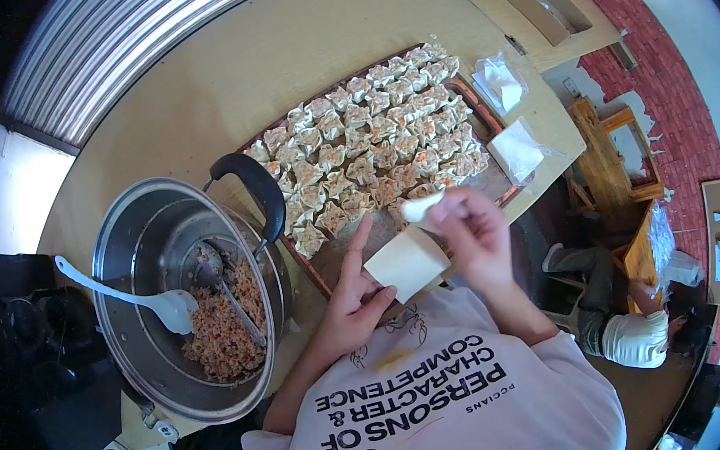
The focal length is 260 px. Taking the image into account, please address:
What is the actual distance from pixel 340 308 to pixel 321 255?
8.9 centimetres

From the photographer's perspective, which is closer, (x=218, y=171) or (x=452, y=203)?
(x=218, y=171)

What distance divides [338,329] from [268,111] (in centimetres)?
31.9

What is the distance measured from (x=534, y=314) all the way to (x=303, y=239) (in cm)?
31.2

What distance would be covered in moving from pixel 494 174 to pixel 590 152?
1408 mm

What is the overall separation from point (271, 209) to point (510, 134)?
0.343 meters

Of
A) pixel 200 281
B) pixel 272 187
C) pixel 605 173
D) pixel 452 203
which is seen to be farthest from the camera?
pixel 605 173

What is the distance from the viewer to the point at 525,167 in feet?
1.088

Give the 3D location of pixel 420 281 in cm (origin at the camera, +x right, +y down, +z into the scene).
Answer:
(7.0, 6.7, 29.6)

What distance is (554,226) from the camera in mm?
1391

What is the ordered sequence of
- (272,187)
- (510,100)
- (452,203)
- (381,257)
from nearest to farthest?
(272,187)
(452,203)
(381,257)
(510,100)

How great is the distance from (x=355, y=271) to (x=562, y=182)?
1.750 m

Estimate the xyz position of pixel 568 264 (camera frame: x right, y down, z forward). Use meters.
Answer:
(1.265, 0.239, 1.199)

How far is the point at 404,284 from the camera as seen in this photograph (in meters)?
0.293

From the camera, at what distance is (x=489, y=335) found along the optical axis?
0.794 ft

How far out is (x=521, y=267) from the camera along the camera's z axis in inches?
55.72

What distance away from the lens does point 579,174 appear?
1218mm

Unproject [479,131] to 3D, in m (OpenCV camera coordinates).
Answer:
(0.187, -0.151, 0.365)

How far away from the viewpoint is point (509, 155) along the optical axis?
0.320 metres

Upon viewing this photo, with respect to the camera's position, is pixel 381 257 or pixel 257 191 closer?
pixel 257 191

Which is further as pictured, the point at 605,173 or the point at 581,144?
the point at 605,173

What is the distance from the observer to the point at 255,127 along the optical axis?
0.350 metres

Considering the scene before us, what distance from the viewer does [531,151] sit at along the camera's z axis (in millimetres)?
333
